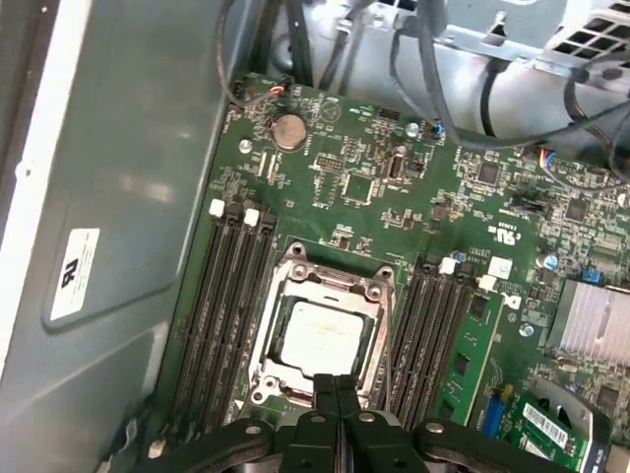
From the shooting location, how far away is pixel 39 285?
0.369 ft

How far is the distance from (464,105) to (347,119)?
0.077 metres

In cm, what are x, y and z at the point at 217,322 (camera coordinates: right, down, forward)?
(-5.8, 5.0, 23.8)

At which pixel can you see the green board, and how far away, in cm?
(365, 187), 23.6 cm

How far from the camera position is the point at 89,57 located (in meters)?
0.105

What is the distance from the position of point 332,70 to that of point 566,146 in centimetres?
15.6

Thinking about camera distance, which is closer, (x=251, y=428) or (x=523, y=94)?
(x=251, y=428)

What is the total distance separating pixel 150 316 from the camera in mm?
206

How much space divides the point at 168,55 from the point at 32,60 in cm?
7.4

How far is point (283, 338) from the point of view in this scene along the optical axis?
0.232 m

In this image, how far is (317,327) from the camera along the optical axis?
0.230 m

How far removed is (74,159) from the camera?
11.2 centimetres

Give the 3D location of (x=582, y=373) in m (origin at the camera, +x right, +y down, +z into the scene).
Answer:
(0.166, 0.082, 0.238)

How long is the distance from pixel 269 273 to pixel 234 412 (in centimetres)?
8.9

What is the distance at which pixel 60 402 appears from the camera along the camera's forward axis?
0.482ft

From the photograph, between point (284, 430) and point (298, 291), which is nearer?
point (284, 430)

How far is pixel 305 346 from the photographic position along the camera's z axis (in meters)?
0.231

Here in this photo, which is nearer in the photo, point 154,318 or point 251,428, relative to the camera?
point 251,428
